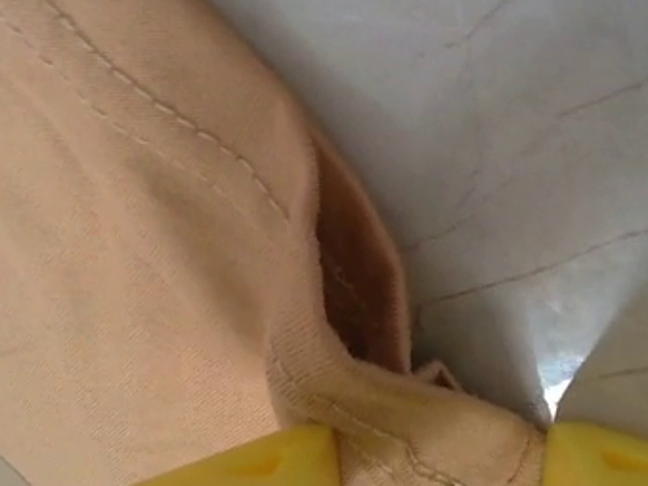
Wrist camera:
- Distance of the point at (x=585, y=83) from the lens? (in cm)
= 6.7
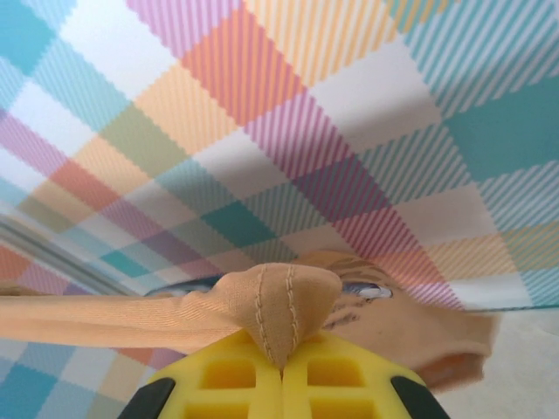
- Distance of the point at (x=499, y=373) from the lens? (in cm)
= 44.8
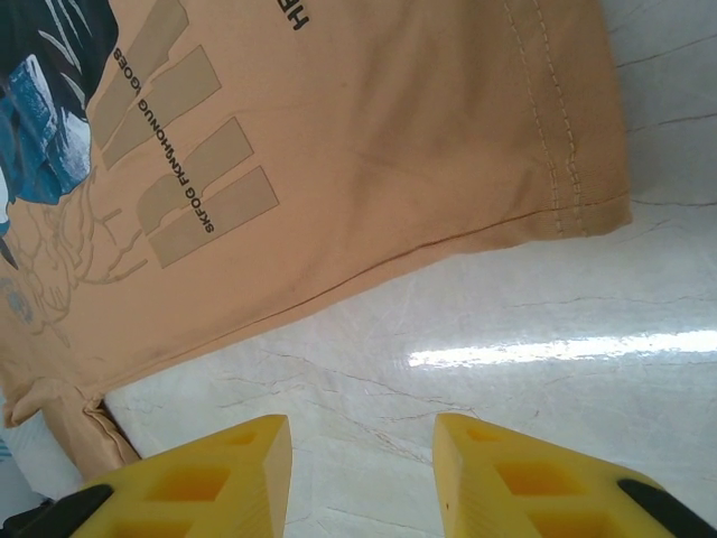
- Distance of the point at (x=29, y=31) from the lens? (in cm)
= 22.1
